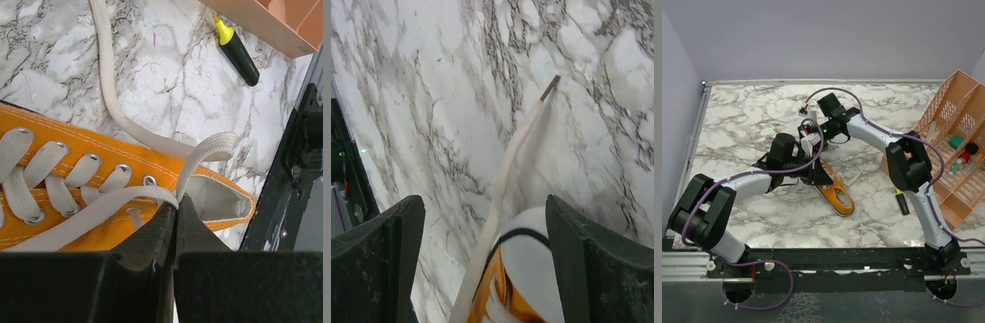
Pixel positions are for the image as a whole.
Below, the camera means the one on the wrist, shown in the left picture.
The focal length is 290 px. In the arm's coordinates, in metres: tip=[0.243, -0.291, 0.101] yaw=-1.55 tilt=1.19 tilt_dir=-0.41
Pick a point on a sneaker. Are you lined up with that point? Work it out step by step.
Sneaker: at (6, 127)
Spot straight below the gripper: (92, 202)
Error right in the image ≈ -0.069 m
Error up in the image ≈ 0.033 m
Image right, in the arm's axes = (cos(yaw), sin(yaw)) = (cos(-1.55), sin(-1.55)) = (0.021, -1.000)
Image up, in the arm's axes = (-sin(yaw), cos(yaw)) = (1.000, 0.021)
Move = error right × image right + error up × image up = -0.069 × (0.021, -1.000) + 0.033 × (1.000, 0.021) = (0.032, 0.070) m
New position = tip + move = (0.243, -0.291) + (0.032, 0.070) = (0.275, -0.221) m
Distance to move = √(0.032² + 0.070²) = 0.077 m
Lined up (within 0.02 m)? 0.077 ≥ 0.02, so no
